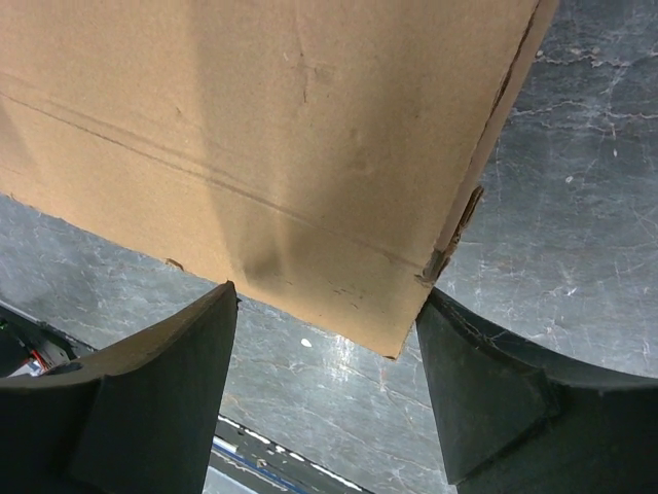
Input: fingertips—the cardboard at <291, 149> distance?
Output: approximately 59 millimetres
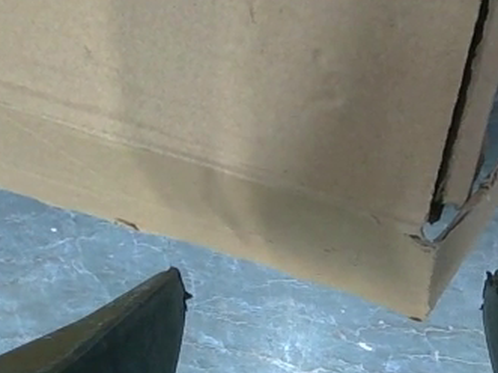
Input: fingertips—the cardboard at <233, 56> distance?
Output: approximately 61 millimetres
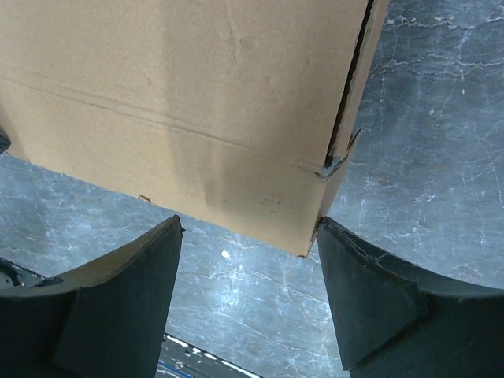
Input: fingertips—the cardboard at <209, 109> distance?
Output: approximately 57 millimetres
